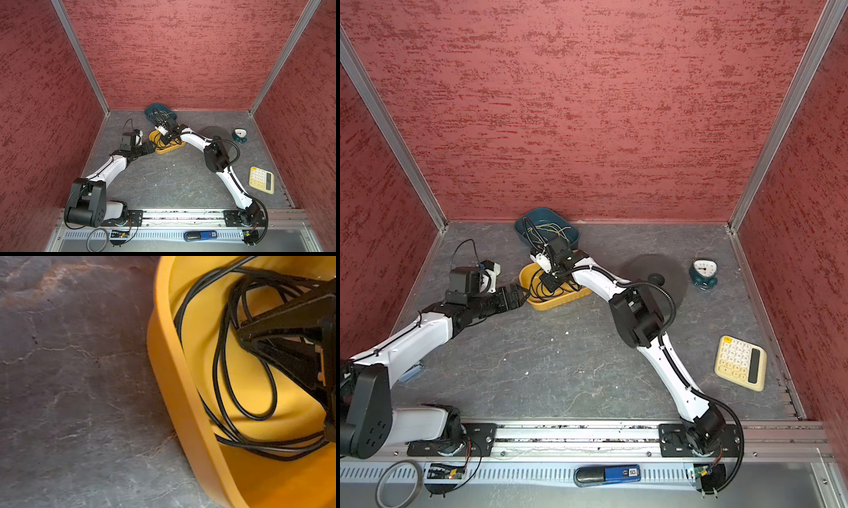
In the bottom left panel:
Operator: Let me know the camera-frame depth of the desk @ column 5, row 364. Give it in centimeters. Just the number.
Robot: 17.9
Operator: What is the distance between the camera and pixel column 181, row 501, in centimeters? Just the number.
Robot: 18.8
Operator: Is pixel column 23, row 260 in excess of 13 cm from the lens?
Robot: Yep
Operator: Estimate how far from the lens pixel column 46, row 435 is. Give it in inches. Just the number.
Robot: 6.9
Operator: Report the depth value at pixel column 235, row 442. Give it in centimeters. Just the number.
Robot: 19.8
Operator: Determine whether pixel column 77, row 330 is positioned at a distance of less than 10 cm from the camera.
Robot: Nope
